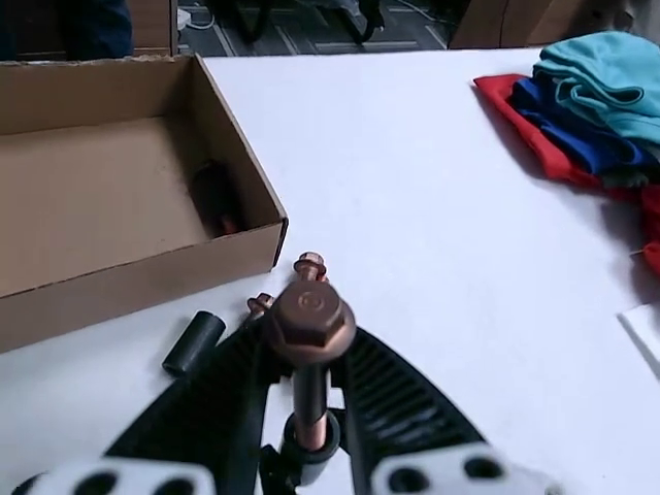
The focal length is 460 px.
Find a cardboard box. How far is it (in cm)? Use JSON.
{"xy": [106, 138], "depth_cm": 31.8}
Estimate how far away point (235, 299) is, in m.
0.27
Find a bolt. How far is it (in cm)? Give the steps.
Location: (310, 265)
Edges: (294, 266), (325, 266)
Apparent span = 325 - 294 = 31 px
Real span: about 1.9 cm
Depth = focal length * real span / apparent span = 460 * 1.9 / 31 = 28.2 cm
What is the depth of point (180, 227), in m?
0.29
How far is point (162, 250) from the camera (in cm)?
27.9
